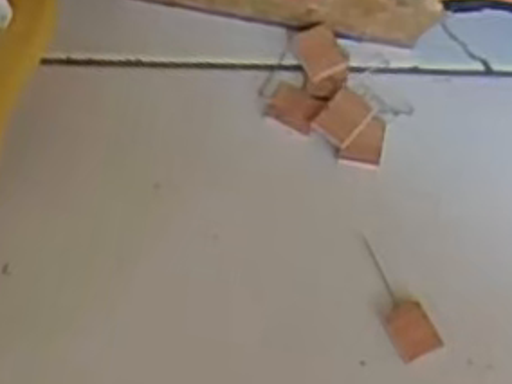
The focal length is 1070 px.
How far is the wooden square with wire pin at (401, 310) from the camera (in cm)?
47.4
